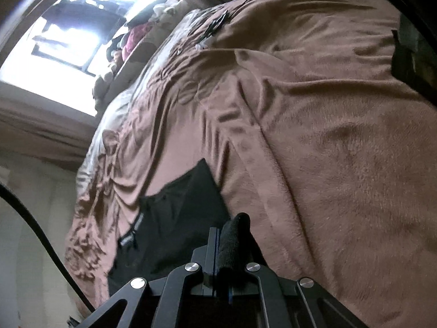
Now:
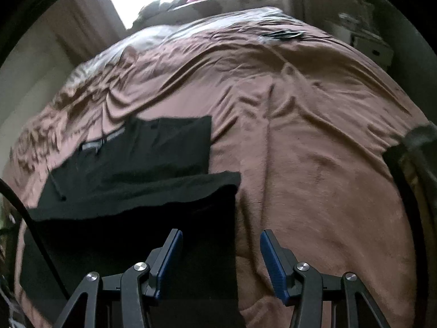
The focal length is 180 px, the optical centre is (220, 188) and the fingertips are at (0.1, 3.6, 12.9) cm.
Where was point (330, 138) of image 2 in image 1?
[331, 97]
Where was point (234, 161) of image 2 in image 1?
[251, 196]
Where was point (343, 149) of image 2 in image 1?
[352, 100]
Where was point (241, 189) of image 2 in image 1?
[274, 227]
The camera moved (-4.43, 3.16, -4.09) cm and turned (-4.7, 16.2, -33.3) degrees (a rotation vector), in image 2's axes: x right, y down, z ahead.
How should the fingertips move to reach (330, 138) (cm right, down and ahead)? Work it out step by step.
Match in image 1: (331, 97)
Lens distortion: too large to triangulate
Depth by eye ~ 22.1 cm
Right of the camera ~ 16.2 cm
Down from the camera ~ -7.4 cm
From the fingertips = (right, down, depth) - fingertips = (16.2, -7.4, 22.1) - (0.1, 3.6, 12.9) = (16.1, -11.0, 9.2) cm
Between the fingers? no
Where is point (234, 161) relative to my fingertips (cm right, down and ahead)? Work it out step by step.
Match in image 1: (251, 196)
Lens distortion: small
Corrected for the turn = (251, 196) rotated by (4.7, -16.2, 33.3) degrees = (197, 183)
Shift in x = 197 - 234 = -37 px
Pixels from centre = 197 - 220 = -23 px
Depth = (focal length * move right - pixels from centre * move ahead) / shift = (180 * (-4.43) - (-23) * (-4.09)) / (-37) = (-797.4 - 94.07) / (-37) = -891.47 / (-37) = 24.1 cm
Right of the camera = (x - centre x) * depth / focal length = (234 - 220) * 24.1 / 180 = 1.9 cm
Down from the camera = (y - centre y) * depth / focal length = (161 - 188) * 24.1 / 180 = -3.6 cm
From the fingertips = (right, down, depth) - fingertips = (1.9, -3.6, 24.1) - (0.1, 3.6, 12.9) = (1.8, -7.2, 11.2) cm
Between the fingers? no
